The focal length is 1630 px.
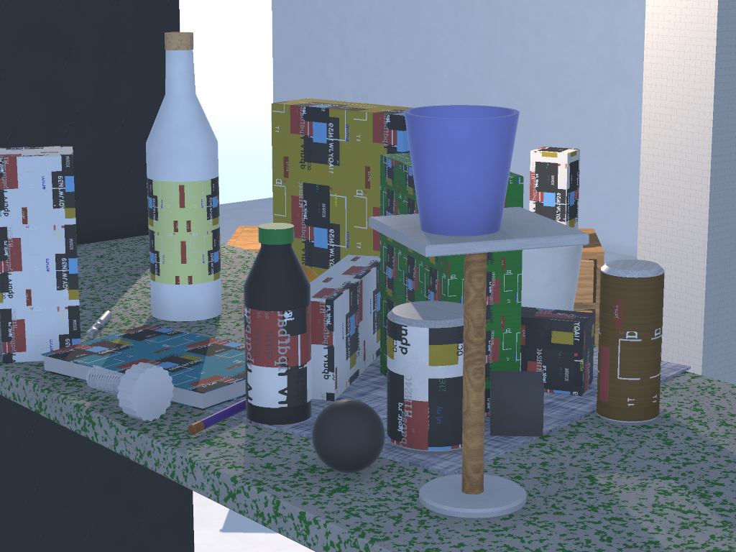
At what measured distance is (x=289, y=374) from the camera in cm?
136.1

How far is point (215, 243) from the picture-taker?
5.672 ft

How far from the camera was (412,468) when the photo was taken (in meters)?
1.267

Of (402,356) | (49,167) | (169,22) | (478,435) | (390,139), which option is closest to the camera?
(478,435)

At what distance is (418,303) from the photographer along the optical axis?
52.10 inches

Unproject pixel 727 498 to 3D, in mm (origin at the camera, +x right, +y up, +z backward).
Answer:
(265, -164, -1201)

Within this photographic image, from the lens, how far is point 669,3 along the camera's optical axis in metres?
2.971

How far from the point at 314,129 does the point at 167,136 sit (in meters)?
0.153

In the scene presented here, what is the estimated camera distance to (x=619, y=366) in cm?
135.9

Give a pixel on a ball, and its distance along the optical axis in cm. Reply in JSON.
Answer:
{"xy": [348, 435], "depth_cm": 122.9}

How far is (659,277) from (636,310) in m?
0.034

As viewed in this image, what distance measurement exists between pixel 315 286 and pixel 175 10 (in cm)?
80.7

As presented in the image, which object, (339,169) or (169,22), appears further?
(169,22)

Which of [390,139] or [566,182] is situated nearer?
[390,139]

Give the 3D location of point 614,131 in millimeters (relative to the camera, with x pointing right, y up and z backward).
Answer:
(880, 513, -5789)

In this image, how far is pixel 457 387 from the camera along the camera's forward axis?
1.281m

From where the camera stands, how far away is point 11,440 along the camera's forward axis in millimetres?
2112

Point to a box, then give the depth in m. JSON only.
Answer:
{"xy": [37, 253], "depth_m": 1.549}

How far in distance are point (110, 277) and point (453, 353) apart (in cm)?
76.3
